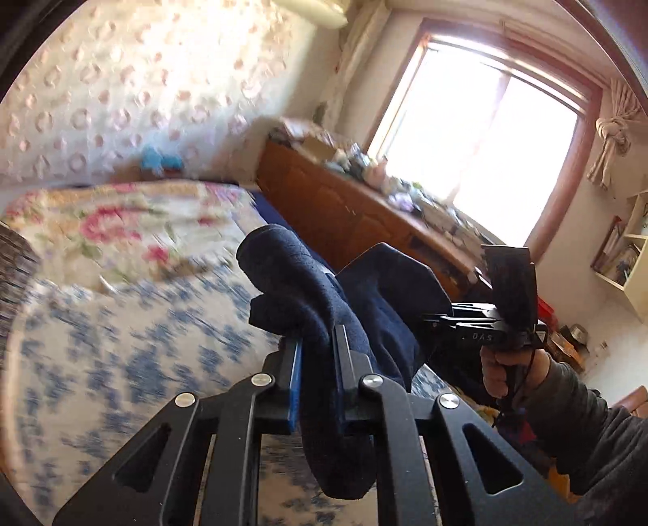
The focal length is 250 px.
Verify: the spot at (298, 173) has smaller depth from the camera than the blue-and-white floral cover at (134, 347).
No

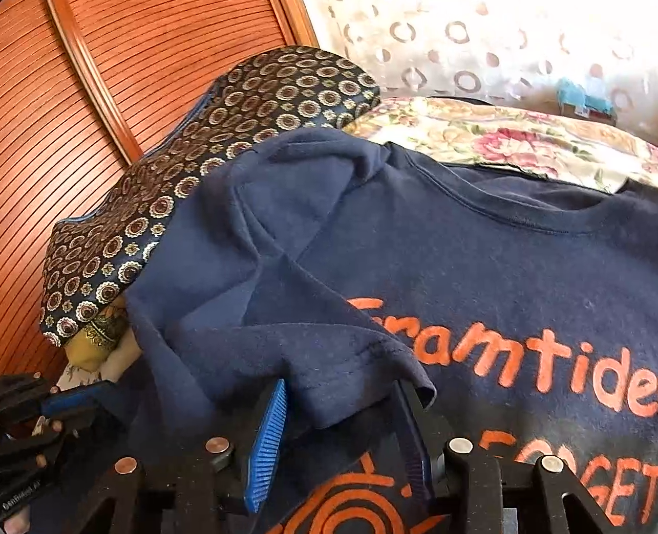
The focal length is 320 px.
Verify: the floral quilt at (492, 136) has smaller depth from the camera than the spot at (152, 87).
No

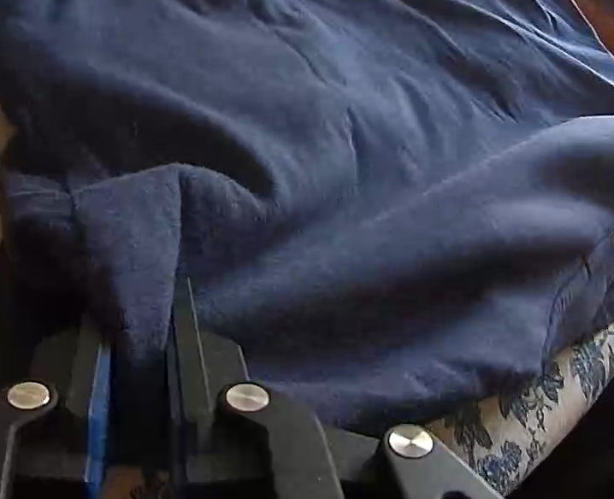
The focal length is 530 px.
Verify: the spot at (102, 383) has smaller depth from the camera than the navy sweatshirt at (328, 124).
Yes

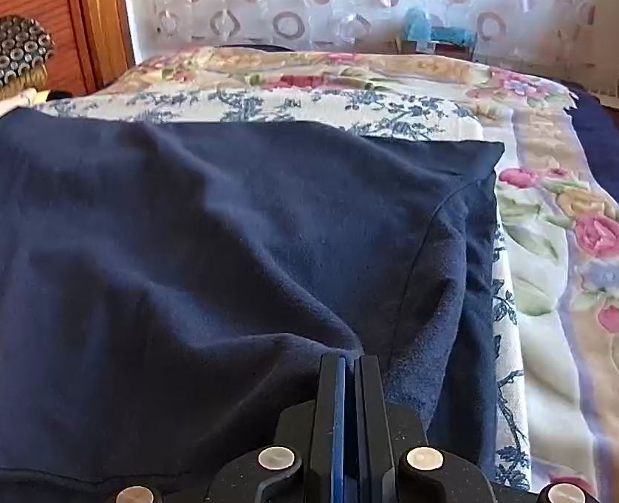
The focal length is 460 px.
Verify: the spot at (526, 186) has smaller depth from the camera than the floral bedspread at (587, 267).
No

